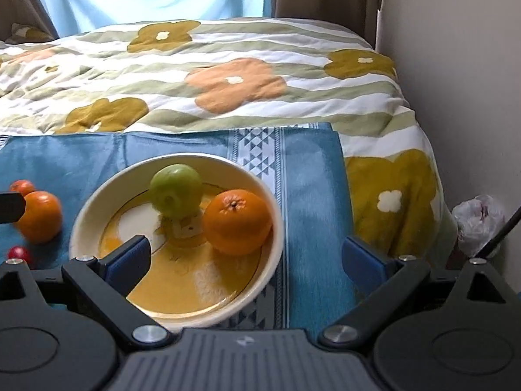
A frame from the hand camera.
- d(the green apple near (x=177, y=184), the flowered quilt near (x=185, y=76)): 69.0 cm
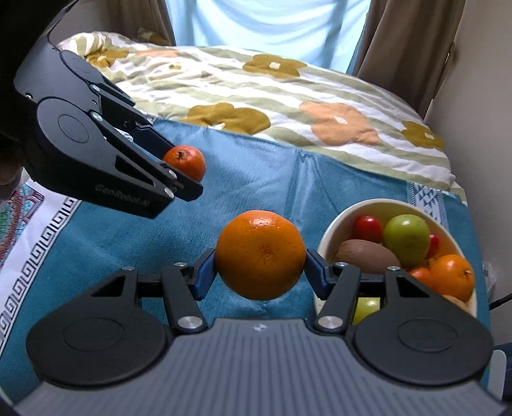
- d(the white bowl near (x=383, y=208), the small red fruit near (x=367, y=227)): 3.9 cm
